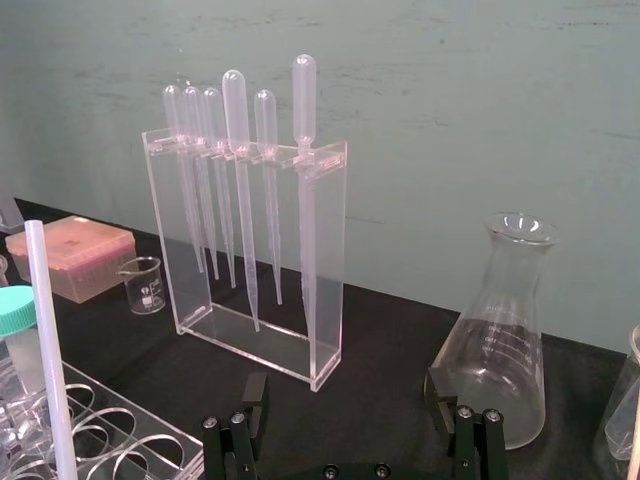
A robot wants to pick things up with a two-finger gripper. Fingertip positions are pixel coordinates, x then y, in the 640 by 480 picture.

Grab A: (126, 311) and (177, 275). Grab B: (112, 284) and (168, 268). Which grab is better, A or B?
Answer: A

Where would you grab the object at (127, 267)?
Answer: [[114, 298], [174, 283]]

